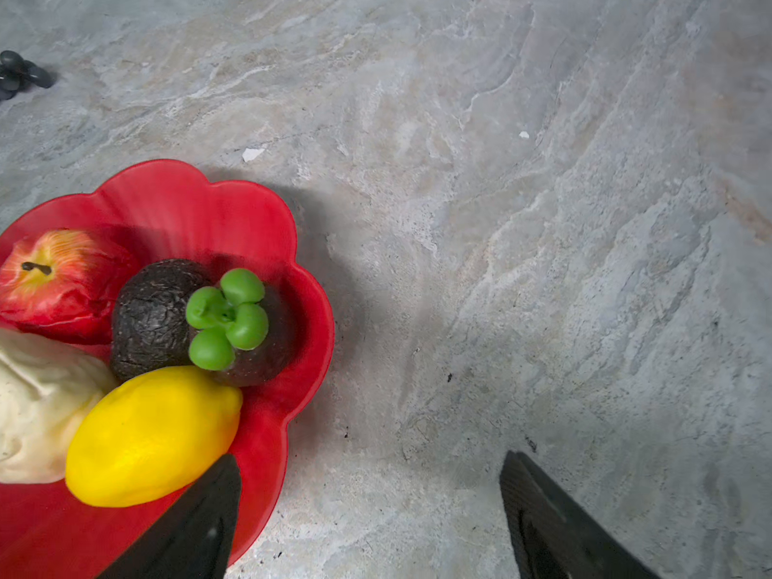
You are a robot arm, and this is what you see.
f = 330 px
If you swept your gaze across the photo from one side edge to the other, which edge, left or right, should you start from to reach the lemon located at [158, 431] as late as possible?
right

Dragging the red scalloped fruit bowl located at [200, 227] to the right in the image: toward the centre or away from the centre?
toward the centre

